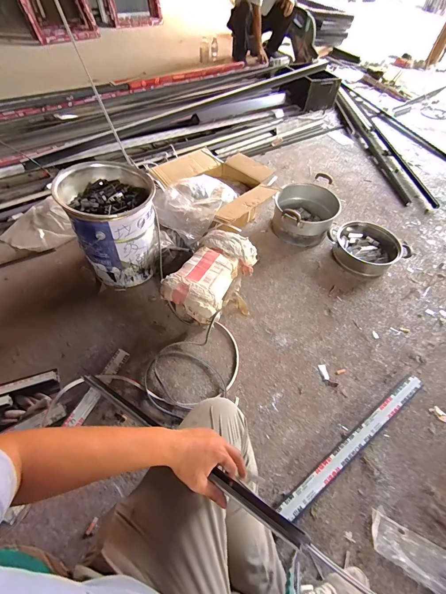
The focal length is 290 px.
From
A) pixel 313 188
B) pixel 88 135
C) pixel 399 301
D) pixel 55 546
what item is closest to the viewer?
pixel 55 546

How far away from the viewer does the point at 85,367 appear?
3.173 feet

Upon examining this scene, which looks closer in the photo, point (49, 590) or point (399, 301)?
point (49, 590)

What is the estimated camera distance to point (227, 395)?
36.70 inches

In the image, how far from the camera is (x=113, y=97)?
2069 millimetres

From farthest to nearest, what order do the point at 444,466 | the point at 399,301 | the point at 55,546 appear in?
the point at 399,301 > the point at 444,466 > the point at 55,546

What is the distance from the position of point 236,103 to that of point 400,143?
47.40 inches

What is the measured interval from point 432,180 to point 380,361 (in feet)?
4.708

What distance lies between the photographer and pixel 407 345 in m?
1.078

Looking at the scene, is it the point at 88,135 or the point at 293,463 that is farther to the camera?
the point at 88,135

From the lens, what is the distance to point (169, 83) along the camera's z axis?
7.338ft

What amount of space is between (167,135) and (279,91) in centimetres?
111.3

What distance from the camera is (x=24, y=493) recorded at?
373 mm

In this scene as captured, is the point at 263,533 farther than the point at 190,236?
No

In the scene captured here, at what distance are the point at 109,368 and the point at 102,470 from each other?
53.2 centimetres

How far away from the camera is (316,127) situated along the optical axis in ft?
7.095

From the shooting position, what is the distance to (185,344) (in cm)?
103.1

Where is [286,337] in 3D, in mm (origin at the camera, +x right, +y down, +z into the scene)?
(234, 150, 1071)

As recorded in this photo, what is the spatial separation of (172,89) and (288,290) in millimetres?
1917

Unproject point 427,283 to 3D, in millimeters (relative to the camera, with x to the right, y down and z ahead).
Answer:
(894, -61, 1282)

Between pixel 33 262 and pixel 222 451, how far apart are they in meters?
1.139

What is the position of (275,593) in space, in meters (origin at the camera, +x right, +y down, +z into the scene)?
(0.106, 0.601, 0.592)

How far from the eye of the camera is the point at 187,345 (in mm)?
1029
